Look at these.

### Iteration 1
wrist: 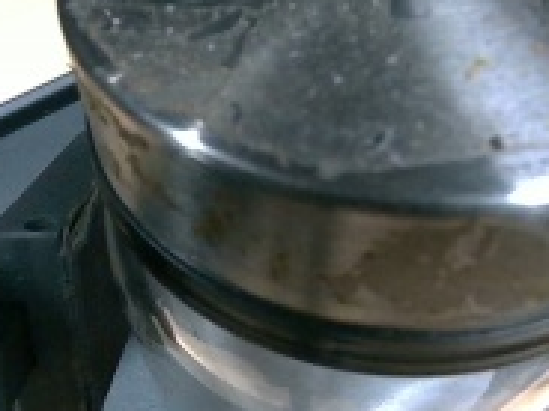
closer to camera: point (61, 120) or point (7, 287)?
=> Point (7, 287)
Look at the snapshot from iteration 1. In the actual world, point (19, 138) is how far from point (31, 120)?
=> 9 mm

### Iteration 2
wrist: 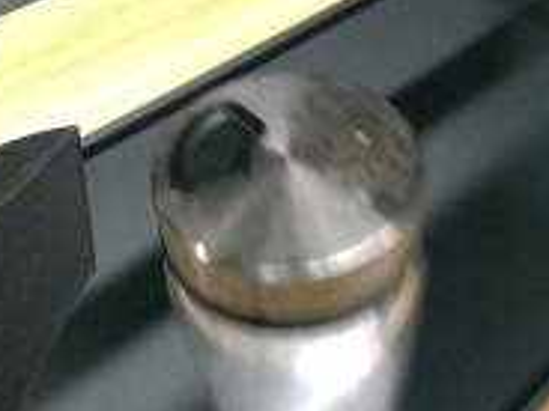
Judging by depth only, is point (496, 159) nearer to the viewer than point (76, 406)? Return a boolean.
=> False

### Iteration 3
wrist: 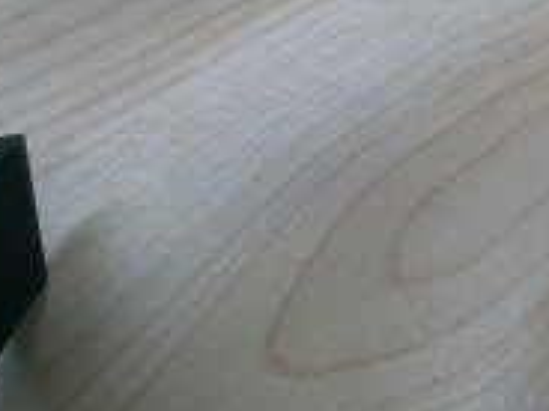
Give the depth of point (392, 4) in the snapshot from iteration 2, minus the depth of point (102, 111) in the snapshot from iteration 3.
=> 212 mm
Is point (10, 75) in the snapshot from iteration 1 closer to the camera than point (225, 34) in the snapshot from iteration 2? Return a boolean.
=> True
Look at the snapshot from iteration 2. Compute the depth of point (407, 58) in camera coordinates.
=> 310 mm
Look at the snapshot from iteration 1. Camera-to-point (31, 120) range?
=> 233 mm
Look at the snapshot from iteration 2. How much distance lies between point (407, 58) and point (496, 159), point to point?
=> 76 mm
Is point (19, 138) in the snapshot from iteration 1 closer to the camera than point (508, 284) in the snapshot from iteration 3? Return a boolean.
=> False
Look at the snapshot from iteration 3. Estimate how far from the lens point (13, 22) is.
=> 135 mm
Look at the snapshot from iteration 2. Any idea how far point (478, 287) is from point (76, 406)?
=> 139 mm
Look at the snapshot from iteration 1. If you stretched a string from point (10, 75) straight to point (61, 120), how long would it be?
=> 30 mm
